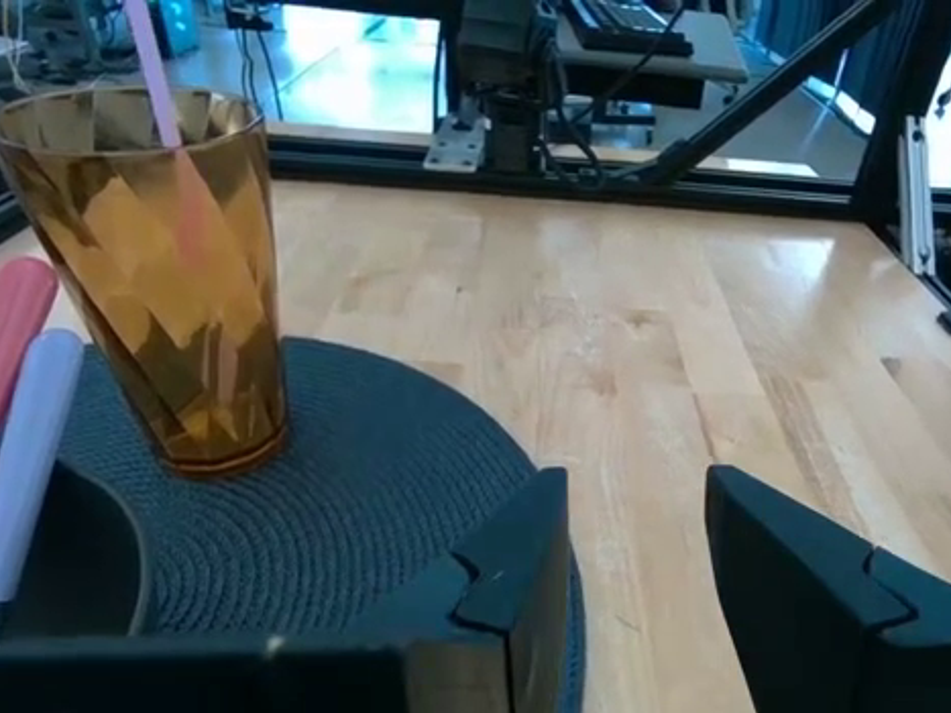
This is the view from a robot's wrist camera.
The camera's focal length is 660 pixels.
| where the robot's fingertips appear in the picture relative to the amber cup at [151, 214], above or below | below |
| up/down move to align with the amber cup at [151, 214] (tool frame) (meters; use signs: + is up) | +0.029 |
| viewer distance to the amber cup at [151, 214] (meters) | 0.231 |
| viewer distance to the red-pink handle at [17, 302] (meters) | 0.216 |
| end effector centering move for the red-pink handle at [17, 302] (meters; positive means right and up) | -0.194, +0.004 |
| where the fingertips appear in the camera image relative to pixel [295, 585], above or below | above |
